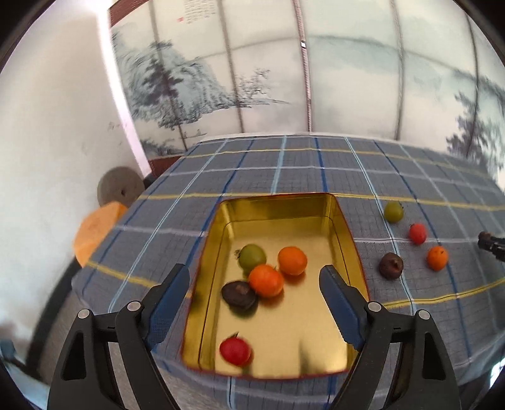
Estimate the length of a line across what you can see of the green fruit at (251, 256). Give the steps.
Real size ≈ 3.5 cm
Endpoints: (239, 264), (263, 250)
Apparent size = √((263 - 239)² + (264 - 250)²) = 28 px
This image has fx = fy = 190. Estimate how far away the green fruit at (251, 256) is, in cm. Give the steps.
Depth = focal length · real size / apparent size = 190 · 3.5 / 28 = 23.8 cm
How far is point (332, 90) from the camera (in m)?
0.745
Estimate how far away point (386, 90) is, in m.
0.638
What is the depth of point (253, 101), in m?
1.021
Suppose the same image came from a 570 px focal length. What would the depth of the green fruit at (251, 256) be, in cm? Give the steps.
Depth = focal length · real size / apparent size = 570 · 3.5 / 28 = 71.2 cm
